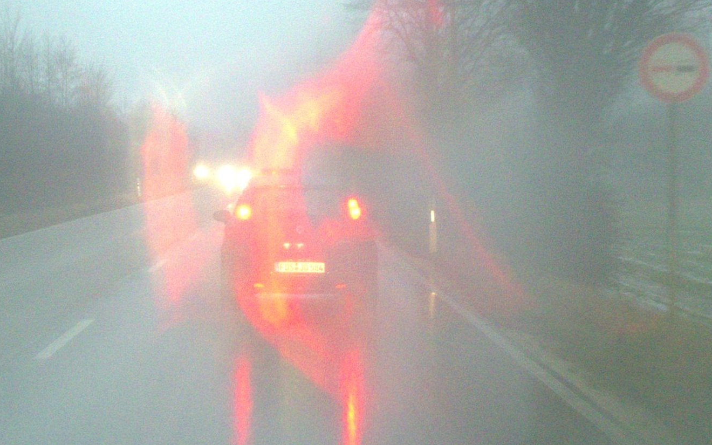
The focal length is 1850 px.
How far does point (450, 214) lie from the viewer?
3277 centimetres

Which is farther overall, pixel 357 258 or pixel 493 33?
pixel 357 258

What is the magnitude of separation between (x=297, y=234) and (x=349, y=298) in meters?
0.81

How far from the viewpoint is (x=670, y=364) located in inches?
549

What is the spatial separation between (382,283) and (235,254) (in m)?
1.48

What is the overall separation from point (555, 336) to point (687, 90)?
2324 millimetres

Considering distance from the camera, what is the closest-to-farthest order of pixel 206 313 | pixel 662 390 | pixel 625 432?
pixel 625 432
pixel 662 390
pixel 206 313

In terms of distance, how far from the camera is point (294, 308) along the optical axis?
18342mm

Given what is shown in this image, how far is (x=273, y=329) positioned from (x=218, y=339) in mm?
557

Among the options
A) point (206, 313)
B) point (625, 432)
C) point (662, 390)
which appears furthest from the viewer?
point (206, 313)

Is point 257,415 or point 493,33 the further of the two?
point 257,415

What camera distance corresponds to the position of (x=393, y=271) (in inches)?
722

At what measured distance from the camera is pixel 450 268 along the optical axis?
32827mm

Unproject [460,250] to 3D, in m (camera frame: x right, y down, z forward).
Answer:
(1.84, 0.49, 32.79)

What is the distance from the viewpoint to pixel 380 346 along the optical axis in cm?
1830

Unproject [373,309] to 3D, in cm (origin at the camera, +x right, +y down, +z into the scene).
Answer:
(17, 86, 1840)

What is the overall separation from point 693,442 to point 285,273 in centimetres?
809

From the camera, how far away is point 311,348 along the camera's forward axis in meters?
18.3

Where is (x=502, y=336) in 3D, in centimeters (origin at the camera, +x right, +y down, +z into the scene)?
(136, 106, 1729)

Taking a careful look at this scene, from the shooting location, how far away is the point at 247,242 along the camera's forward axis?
18.4 m

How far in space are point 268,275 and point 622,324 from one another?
350cm

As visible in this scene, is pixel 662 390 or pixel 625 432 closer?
pixel 625 432

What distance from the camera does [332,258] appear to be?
18.3 meters
